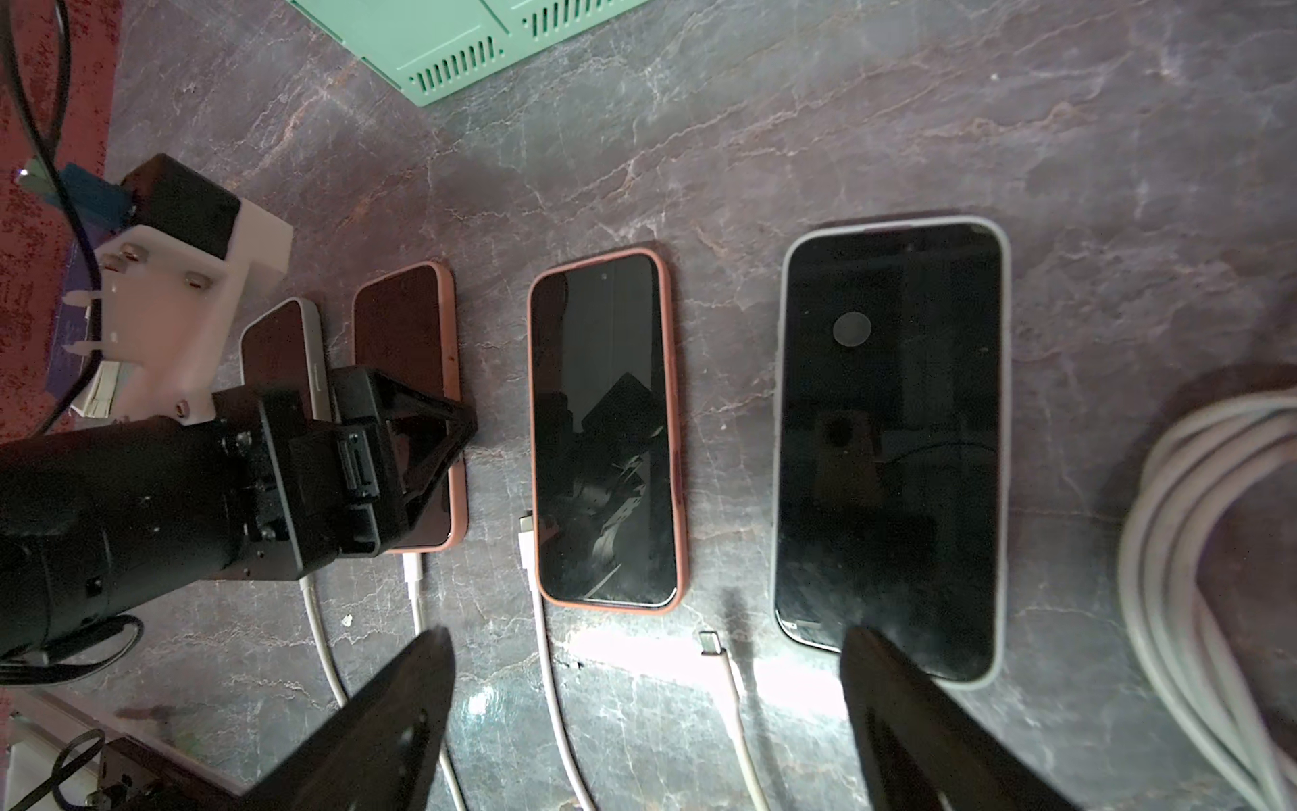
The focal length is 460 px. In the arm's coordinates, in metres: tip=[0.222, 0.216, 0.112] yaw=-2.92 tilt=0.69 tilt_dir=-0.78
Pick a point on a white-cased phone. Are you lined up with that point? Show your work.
White-cased phone: at (892, 436)
Spot straight below the gripper: (745, 555)
Error right in the image ≈ 0.055 m
Error up in the image ≈ 0.045 m
Image right, in the arm's axes = (cos(yaw), sin(yaw)) = (cos(-2.92), sin(-2.92)) = (-0.976, -0.220)
Image up, in the arm's axes = (-sin(yaw), cos(yaw)) = (0.220, -0.976)
Move = error right * image right + error up * image up = 0.055 * (-0.976, -0.220) + 0.045 * (0.220, -0.976) = (-0.044, -0.056) m
Goal = tip + move = (0.222, 0.216) + (-0.044, -0.056) = (0.178, 0.160) m
Distance to move = sqrt((-0.044)^2 + (-0.056)^2) = 0.071 m
Lined up (within 0.02 m)? 0.071 >= 0.02, so no
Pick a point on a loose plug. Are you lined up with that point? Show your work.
Loose plug: at (710, 643)
Spot straight below the gripper: (745, 555)
Error right in the image ≈ -0.009 m
Error up in the image ≈ -0.028 m
Image right, in the arm's axes = (cos(yaw), sin(yaw)) = (cos(-2.92), sin(-2.92)) = (-0.976, -0.220)
Image up, in the arm's axes = (-sin(yaw), cos(yaw)) = (0.220, -0.976)
Move = error right * image right + error up * image up = -0.009 * (-0.976, -0.220) + (-0.028) * (0.220, -0.976) = (0.003, 0.029) m
Goal = tip + move = (0.222, 0.216) + (0.003, 0.029) = (0.225, 0.245) m
Distance to move = sqrt(0.003^2 + 0.029^2) = 0.029 m
Lined up (within 0.02 m)? 0.029 >= 0.02, so no
